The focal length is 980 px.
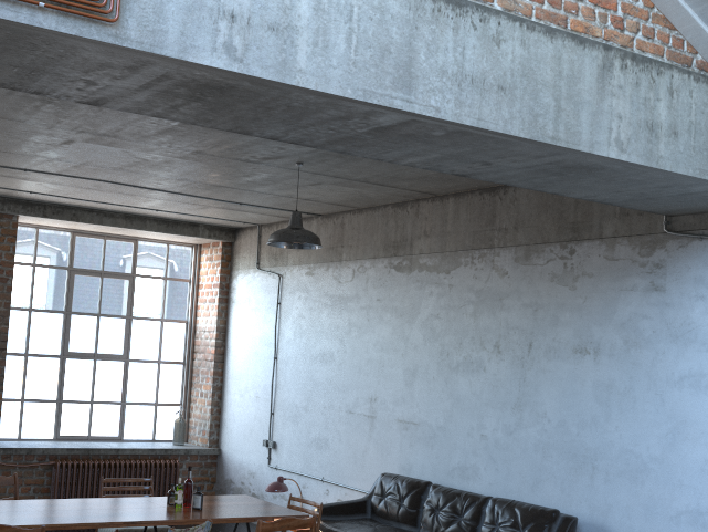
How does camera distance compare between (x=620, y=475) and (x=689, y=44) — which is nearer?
(x=689, y=44)

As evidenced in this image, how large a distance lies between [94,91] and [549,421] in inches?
210

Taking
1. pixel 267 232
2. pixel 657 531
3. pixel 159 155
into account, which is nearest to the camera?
pixel 657 531

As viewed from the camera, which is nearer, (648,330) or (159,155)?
(648,330)

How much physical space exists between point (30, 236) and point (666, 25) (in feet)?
30.0

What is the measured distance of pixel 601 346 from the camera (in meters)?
8.27

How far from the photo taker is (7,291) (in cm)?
1190

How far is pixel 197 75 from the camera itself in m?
4.48

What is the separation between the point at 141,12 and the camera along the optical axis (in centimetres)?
414

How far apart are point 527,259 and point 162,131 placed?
3508mm

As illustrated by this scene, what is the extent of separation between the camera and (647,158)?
6.01m

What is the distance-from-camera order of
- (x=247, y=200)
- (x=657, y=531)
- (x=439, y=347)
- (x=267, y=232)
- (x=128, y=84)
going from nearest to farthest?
1. (x=128, y=84)
2. (x=657, y=531)
3. (x=439, y=347)
4. (x=247, y=200)
5. (x=267, y=232)

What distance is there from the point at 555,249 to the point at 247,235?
5.64 m

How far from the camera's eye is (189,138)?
8021 mm

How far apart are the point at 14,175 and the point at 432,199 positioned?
175 inches

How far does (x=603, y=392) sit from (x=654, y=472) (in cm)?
78

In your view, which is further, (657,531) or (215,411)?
(215,411)

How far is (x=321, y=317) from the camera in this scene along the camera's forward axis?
1171 cm

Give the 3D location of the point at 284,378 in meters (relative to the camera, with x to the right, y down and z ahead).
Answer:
(-0.88, 1.41, 12.26)

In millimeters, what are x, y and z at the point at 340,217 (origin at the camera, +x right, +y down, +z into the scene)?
(-161, -575, 11594)

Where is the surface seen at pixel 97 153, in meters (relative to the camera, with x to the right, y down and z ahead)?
(-2.34, -1.03, 8.81)

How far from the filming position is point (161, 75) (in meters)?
4.50

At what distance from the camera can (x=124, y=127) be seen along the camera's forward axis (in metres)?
7.72
